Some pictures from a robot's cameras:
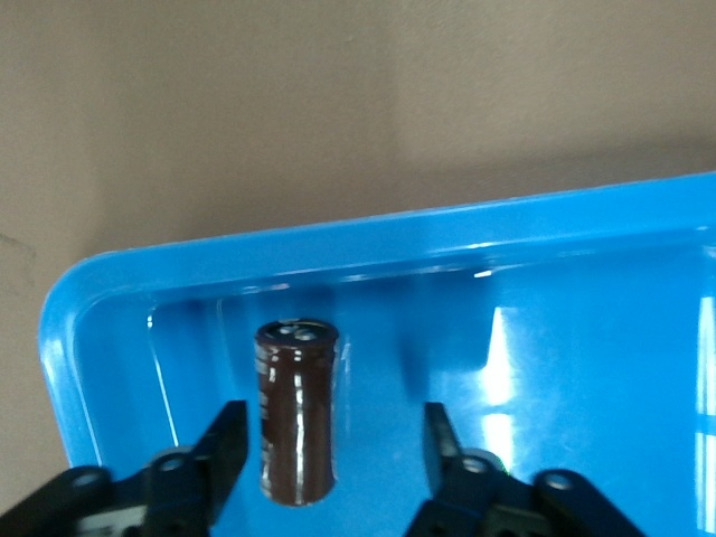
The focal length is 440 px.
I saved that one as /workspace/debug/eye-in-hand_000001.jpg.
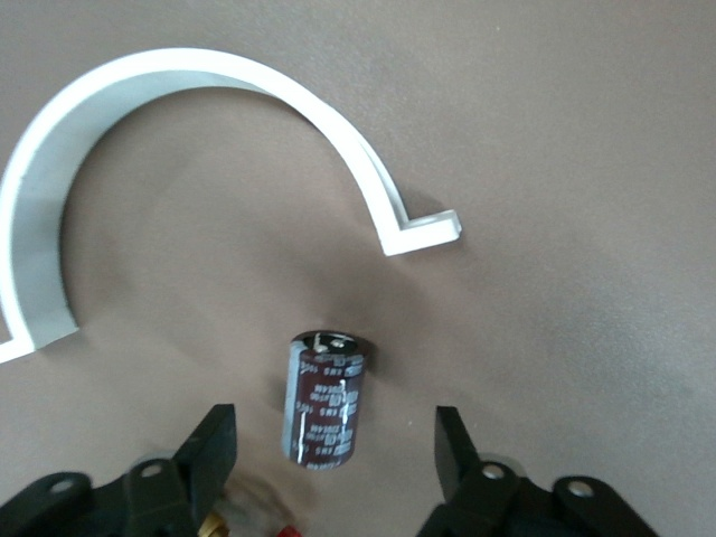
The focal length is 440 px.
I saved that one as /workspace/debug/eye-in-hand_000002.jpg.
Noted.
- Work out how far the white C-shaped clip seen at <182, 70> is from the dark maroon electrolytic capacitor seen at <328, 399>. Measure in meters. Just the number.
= 0.130
